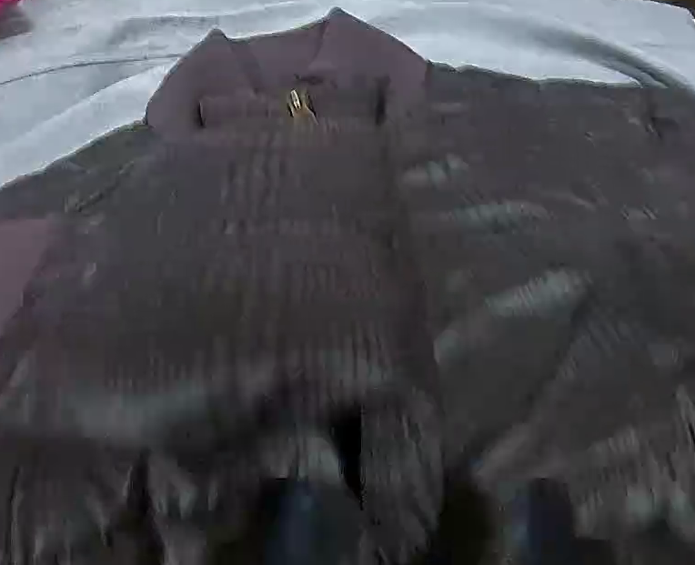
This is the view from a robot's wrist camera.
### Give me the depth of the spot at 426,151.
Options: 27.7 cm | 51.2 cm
27.7 cm

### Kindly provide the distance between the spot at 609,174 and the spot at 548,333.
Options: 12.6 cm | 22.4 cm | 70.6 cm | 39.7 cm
12.6 cm

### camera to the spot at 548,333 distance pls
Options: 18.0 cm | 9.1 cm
18.0 cm

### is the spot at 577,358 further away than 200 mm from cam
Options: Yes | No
No

